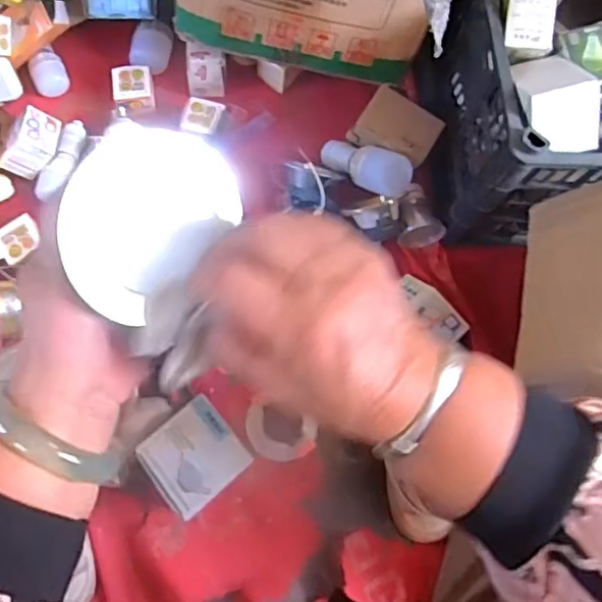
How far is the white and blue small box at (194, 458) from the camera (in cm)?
69.4
